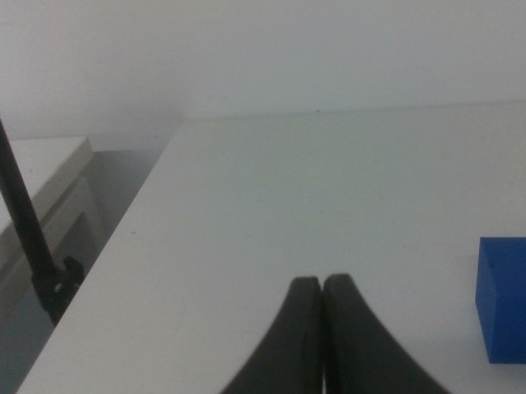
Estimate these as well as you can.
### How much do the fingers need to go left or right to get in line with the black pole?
22.3 cm to the left

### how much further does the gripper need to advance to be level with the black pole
30.5 cm

